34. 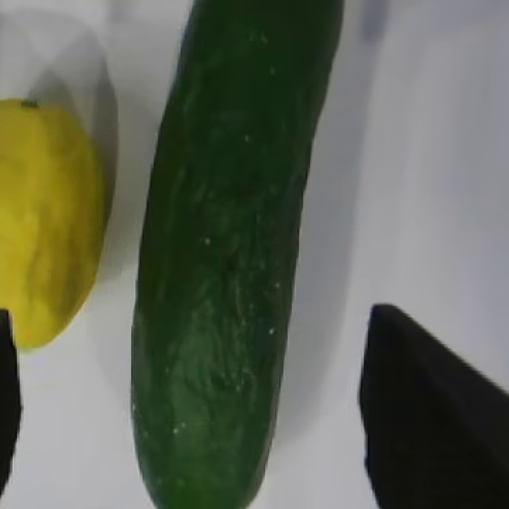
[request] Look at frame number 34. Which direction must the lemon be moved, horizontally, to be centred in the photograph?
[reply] Right.
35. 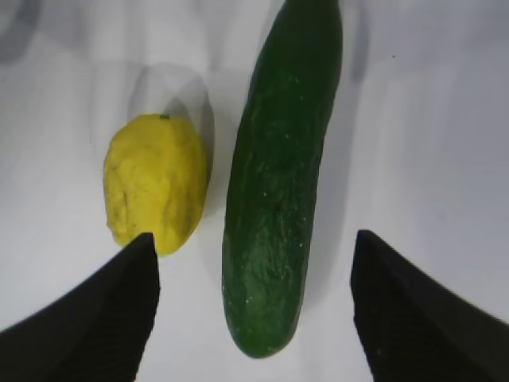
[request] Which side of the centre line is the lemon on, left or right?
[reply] Left.
